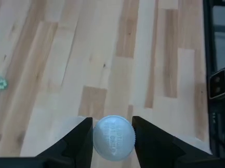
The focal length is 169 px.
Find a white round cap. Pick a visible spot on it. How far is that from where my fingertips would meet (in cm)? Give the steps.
Where the fingertips would meet: at (112, 124), depth ≈ 11.0 cm
White round cap: at (113, 137), depth ≈ 9.7 cm
Ahead = object depth - fingertip depth = 9.7 - 11.0 = -1.3 cm
Right of the fingertips ≈ 0.0 cm
Down from the fingertips ≈ 0.5 cm
Total distance = sqrt(ahead^2 + right^2 + down^2) = sqrt((-1.3)^2 + 0.0^2 + 0.5^2) = 1.4 cm
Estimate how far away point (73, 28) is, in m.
0.376
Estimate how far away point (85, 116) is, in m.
0.312
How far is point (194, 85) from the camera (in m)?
0.319
